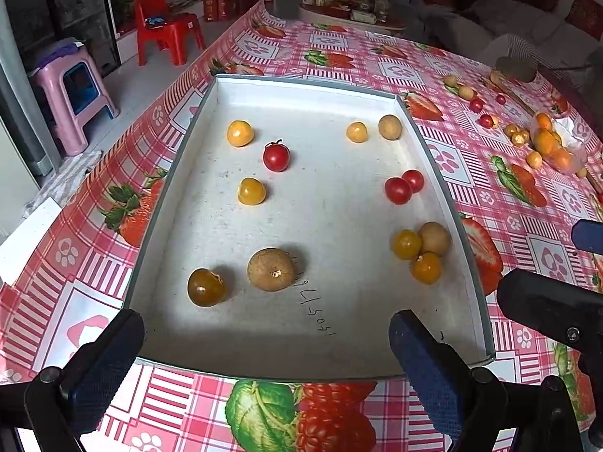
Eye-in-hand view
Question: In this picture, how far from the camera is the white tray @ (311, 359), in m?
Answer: 0.16 m

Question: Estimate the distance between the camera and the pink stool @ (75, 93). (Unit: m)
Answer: 1.11 m

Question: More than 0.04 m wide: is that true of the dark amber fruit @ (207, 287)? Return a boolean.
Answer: false

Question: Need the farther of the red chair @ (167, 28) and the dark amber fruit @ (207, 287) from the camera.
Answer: the red chair

